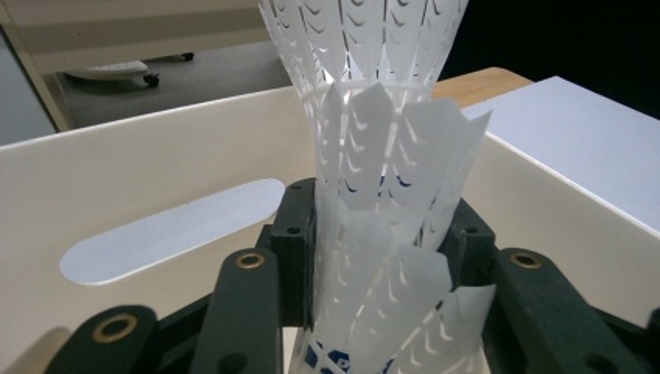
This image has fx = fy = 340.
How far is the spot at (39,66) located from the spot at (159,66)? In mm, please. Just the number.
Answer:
820
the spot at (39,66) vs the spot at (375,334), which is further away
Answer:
spot at (39,66)
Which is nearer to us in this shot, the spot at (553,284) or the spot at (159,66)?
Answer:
spot at (553,284)
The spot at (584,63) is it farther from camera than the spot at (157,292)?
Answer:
Yes
